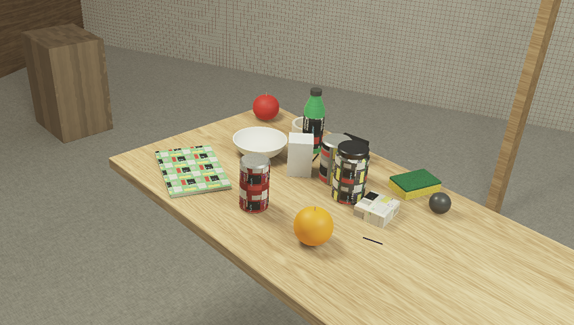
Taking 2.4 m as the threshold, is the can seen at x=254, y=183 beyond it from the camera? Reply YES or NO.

NO

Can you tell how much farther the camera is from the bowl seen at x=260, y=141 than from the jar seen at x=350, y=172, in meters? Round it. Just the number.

0.3

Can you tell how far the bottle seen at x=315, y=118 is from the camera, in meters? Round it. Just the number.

1.5

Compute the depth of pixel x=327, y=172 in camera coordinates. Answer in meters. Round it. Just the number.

1.4

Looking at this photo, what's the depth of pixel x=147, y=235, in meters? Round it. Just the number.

2.5

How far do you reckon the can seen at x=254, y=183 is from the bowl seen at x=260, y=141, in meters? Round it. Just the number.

0.3

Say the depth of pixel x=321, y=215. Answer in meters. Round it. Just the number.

1.1

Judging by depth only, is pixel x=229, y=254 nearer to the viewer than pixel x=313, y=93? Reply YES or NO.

YES

